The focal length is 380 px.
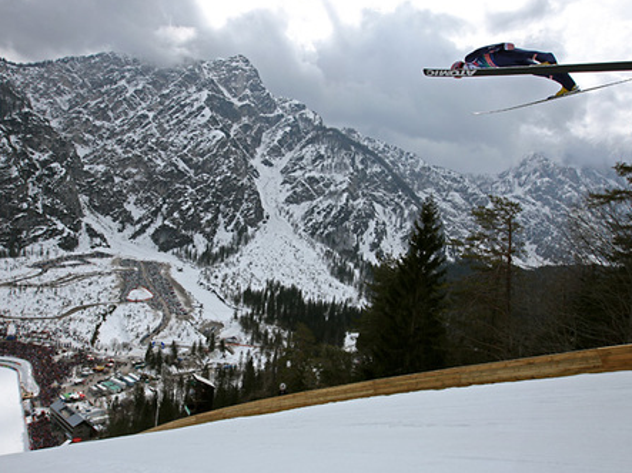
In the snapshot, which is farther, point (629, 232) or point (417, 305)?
point (417, 305)

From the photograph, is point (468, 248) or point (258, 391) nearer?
point (468, 248)

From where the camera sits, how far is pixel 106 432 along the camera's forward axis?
31175 millimetres

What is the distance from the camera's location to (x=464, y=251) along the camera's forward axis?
17.2 metres

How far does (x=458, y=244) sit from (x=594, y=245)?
6064 mm

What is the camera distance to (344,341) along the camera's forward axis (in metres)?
79.6

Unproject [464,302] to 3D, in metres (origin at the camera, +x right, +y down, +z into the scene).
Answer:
(6.46, 2.97, 17.35)

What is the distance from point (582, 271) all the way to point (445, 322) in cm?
519

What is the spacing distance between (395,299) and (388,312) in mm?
588

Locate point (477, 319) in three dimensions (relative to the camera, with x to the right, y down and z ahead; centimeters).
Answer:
(684, 363, 1691)

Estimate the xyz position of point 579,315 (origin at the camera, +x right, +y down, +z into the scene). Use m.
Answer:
(8.20, 2.52, 12.64)

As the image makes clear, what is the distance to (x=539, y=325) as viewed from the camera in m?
13.9

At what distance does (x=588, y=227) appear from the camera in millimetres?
10823

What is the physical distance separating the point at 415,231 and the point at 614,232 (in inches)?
210

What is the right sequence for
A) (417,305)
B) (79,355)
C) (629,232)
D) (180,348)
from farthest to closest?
1. (180,348)
2. (79,355)
3. (417,305)
4. (629,232)

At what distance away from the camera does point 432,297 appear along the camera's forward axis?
1361 centimetres

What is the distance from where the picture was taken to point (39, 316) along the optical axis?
72.8m

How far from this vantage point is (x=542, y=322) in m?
14.0

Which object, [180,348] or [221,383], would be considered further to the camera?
[180,348]

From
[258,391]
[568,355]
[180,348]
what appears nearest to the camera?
[568,355]

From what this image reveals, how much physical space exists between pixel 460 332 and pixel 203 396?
497 inches

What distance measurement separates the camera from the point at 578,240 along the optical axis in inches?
435

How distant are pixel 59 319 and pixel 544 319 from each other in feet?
278
